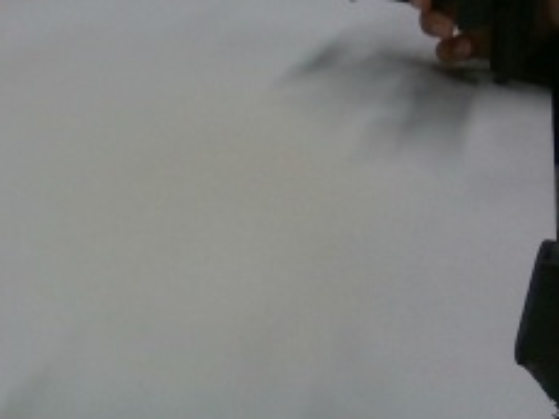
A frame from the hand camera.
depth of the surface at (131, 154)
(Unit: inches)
11.7 inches
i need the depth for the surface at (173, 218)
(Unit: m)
0.258 meters
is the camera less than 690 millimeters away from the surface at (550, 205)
yes
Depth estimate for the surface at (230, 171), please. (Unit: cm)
29.6 centimeters
